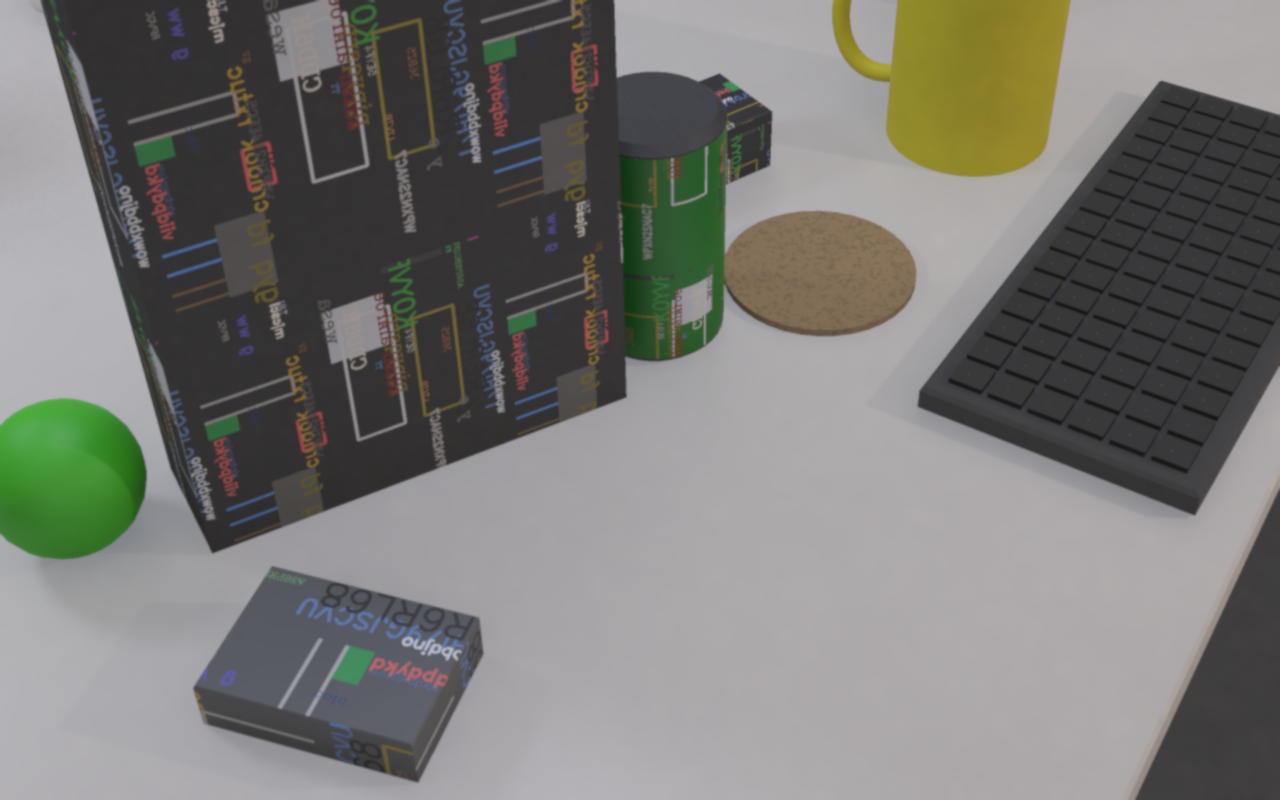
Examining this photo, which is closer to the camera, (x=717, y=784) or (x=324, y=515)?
(x=717, y=784)

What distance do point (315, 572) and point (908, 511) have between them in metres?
0.25

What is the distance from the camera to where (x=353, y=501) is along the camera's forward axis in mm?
763

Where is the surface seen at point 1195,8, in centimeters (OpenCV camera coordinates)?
(33.4, -23.5, 105.6)

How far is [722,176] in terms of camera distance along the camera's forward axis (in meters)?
0.78

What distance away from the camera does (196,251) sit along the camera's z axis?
2.119 ft

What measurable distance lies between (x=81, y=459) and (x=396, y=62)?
0.21 metres

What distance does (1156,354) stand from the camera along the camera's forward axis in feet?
2.63

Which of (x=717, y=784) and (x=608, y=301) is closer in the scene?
(x=717, y=784)

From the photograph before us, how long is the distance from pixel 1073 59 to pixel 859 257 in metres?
0.23

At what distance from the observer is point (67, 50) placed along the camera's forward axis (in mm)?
600

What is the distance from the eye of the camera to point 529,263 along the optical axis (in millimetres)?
729

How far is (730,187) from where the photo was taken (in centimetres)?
92.9

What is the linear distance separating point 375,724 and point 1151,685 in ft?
0.98

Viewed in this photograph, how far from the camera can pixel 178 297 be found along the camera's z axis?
654 millimetres

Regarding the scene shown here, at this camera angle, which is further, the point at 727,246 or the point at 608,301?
the point at 727,246

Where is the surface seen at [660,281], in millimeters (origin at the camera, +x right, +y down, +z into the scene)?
(9, -53, 790)
